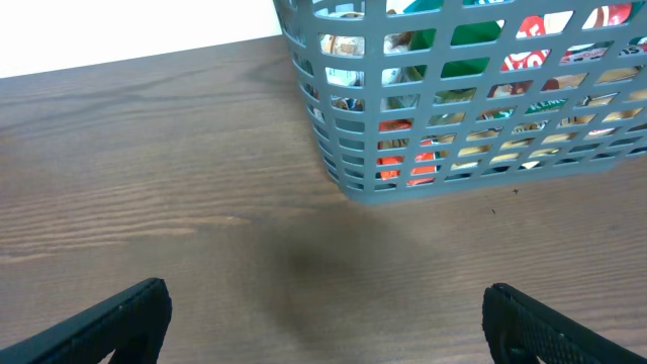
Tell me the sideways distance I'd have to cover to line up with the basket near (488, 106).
Right 0.111 meters.
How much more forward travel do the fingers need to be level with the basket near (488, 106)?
Around 0.151 meters.
